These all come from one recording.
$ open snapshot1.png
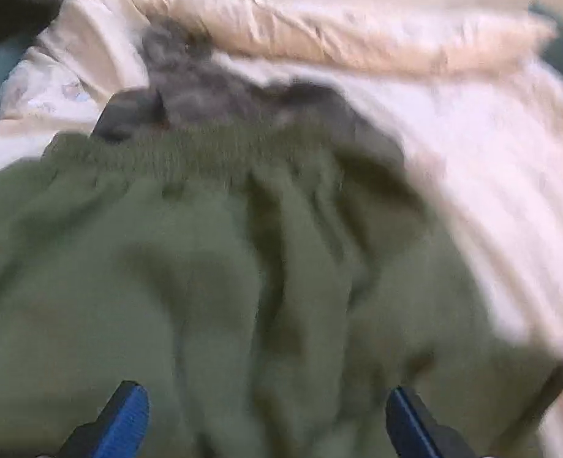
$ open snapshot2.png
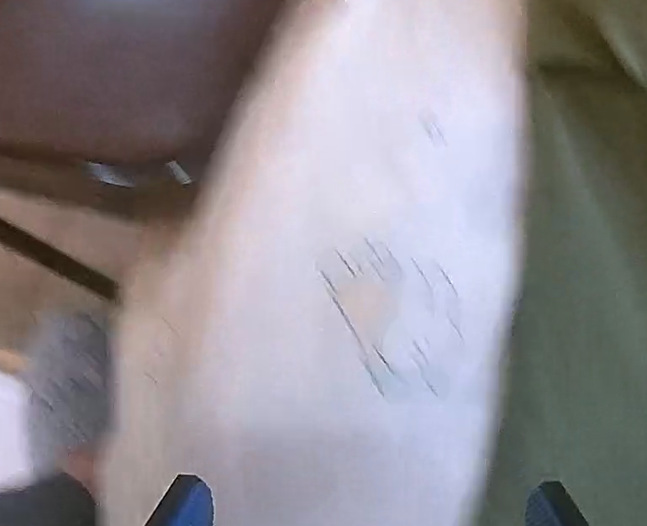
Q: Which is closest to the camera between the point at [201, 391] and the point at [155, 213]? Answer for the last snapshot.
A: the point at [201, 391]
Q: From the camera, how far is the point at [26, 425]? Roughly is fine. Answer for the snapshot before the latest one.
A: 13 cm
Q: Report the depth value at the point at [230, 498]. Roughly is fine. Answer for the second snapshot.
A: 16 cm
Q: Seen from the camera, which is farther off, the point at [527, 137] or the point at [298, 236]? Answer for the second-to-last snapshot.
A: the point at [527, 137]
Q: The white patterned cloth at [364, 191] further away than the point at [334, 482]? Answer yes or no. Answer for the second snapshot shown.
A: yes
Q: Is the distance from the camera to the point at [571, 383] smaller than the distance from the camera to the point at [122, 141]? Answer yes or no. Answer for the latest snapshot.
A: yes
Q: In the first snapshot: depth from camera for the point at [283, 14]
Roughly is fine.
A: 63 cm
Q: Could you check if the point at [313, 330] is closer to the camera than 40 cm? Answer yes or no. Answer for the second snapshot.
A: yes
